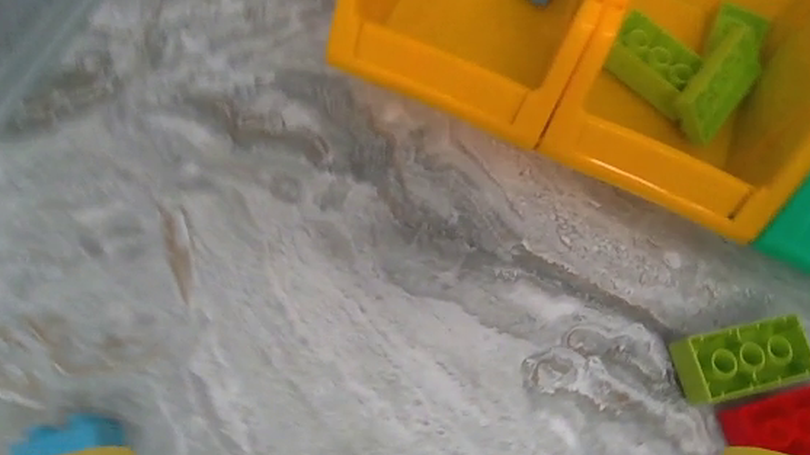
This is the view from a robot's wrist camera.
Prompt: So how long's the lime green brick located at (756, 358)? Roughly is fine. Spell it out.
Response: Seven centimetres

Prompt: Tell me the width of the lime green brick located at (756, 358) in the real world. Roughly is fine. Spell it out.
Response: Three centimetres

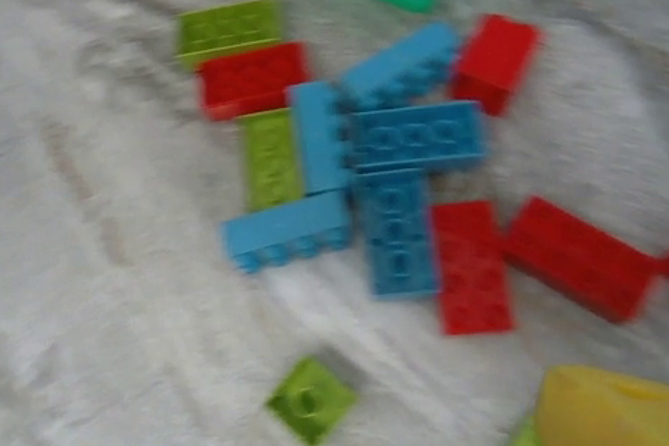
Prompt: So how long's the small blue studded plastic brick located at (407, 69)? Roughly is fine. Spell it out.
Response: Seven centimetres

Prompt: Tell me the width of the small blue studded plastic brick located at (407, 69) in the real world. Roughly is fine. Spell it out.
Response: Three centimetres

